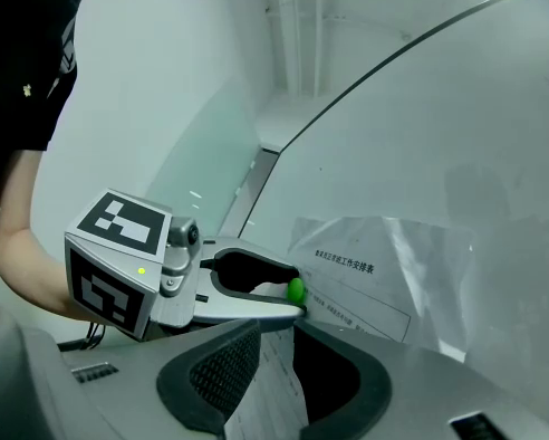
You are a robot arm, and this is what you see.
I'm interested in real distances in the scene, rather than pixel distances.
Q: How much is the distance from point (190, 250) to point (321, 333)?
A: Roughly 117 millimetres
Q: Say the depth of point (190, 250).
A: Roughly 133 millimetres
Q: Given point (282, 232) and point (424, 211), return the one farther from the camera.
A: Point (282, 232)
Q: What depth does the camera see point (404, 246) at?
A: Roughly 91 millimetres
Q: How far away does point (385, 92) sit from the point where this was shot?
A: Roughly 196 millimetres
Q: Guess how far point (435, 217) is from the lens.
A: Roughly 81 millimetres
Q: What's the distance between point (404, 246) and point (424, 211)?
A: Roughly 28 millimetres
